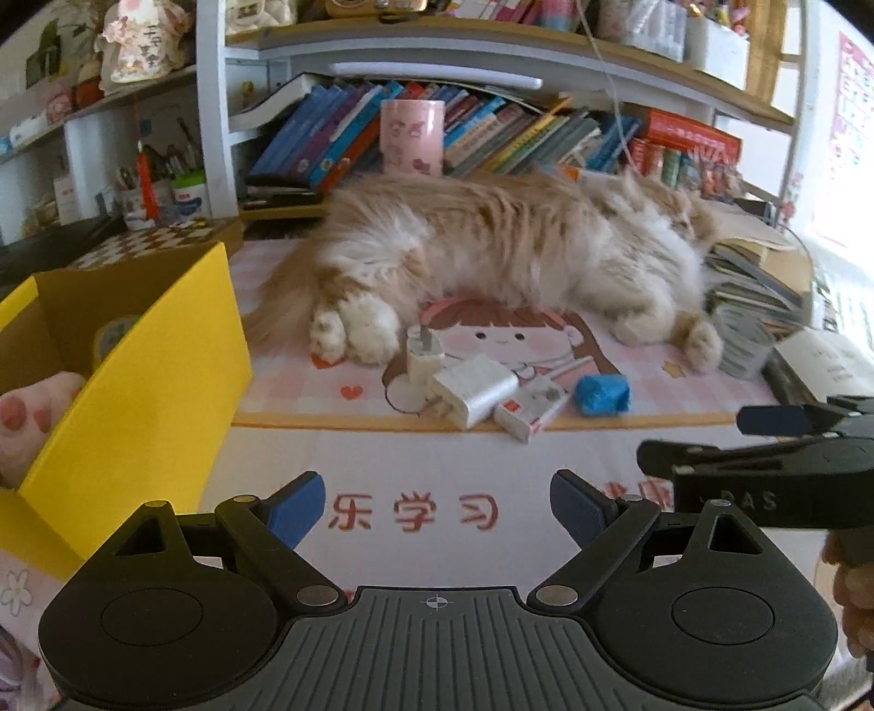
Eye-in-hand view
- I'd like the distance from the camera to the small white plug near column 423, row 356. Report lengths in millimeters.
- Depth: 300 mm.
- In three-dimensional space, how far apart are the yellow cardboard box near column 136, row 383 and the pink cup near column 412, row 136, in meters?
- approx 0.463 m
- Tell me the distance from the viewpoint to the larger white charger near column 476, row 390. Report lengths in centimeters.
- The camera is 27.3 cm from the larger white charger near column 476, row 390.
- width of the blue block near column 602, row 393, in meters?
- 0.032 m, roughly.
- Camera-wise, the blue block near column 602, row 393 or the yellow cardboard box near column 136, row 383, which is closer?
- That's the yellow cardboard box.
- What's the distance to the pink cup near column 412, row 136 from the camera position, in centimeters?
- It's 47.3 cm away.
